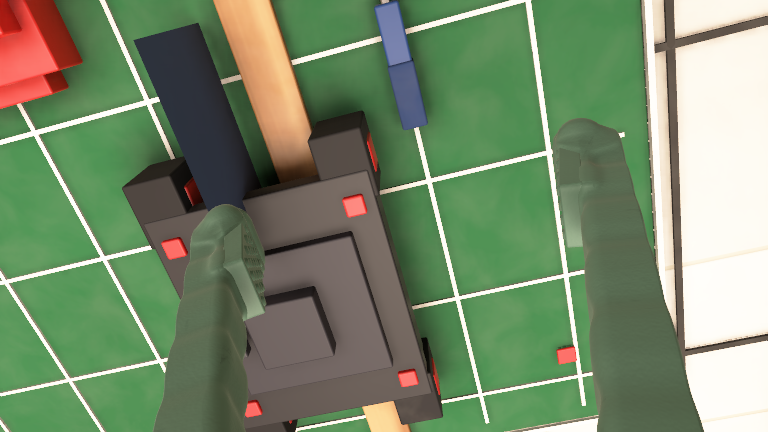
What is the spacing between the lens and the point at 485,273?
0.48 metres

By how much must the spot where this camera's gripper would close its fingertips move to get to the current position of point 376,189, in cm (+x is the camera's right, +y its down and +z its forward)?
(-1.1, -1.3, 22.1)

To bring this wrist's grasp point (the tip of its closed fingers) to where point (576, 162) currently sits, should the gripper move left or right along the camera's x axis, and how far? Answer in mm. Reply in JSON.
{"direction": "right", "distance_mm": 45}

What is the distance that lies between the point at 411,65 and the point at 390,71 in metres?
0.02

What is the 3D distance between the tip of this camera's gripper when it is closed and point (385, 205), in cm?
28.3

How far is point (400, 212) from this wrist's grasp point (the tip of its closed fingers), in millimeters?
286

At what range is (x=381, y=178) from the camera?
44.6cm

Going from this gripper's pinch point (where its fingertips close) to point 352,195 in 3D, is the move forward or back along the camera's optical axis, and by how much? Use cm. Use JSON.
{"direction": "forward", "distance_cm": 22.2}

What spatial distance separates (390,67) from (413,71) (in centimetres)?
1.7

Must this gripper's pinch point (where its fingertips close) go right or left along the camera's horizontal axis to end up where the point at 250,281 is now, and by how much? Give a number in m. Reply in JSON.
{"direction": "left", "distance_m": 0.041}

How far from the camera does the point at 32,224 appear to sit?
468 mm

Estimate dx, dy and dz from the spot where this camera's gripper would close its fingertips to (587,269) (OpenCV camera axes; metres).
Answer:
(0.033, 0.016, -0.073)

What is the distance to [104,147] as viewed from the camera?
437 millimetres

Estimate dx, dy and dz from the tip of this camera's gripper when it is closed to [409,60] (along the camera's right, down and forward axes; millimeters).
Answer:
(13, -107, 215)

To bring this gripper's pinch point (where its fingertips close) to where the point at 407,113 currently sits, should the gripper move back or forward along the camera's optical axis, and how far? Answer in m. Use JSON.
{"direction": "forward", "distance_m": 0.229}

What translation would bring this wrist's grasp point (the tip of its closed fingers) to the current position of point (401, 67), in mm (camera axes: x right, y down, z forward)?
(7, -102, 215)

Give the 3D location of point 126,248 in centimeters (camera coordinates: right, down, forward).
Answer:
(-23.1, 2.9, 47.7)

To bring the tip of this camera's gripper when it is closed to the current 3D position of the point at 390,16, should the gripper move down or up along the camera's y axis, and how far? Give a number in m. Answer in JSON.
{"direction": "up", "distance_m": 0.135}

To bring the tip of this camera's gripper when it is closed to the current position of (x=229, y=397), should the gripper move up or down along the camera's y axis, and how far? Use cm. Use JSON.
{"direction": "down", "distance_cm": 4.0}

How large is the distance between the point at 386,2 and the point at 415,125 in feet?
0.30
